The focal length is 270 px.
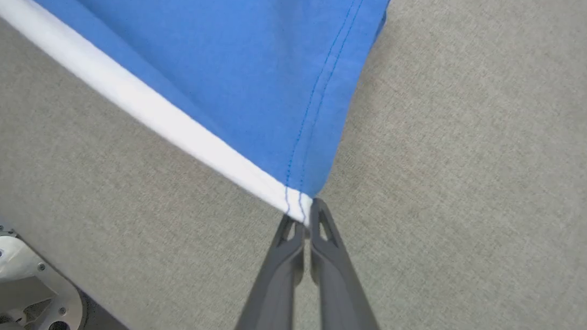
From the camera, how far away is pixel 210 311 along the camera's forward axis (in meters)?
0.150

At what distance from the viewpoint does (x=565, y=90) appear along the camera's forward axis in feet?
0.593

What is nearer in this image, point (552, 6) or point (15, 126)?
point (15, 126)

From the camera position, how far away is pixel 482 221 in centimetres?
15.9

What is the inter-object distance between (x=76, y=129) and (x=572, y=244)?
32.4cm

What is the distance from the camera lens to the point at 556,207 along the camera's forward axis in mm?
164

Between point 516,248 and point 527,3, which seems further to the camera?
point 527,3

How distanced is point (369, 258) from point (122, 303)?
142 millimetres

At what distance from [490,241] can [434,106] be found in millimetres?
92

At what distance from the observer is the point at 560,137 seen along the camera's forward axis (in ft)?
0.567

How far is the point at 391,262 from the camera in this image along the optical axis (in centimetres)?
15.4

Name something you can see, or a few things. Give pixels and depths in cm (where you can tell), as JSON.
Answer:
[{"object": "table", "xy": [503, 194], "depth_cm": 16.2}, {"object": "shorts", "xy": [234, 48], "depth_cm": 15.0}, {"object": "stitched hem", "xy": [320, 97]}]

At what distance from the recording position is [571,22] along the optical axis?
0.646 feet

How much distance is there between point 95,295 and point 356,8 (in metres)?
0.219

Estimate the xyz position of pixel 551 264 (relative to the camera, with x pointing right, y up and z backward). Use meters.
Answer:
(0.169, -0.065, -0.158)

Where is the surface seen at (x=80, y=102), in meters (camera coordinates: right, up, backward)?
(-0.126, 0.037, -0.162)

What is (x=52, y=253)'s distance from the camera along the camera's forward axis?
0.497 ft
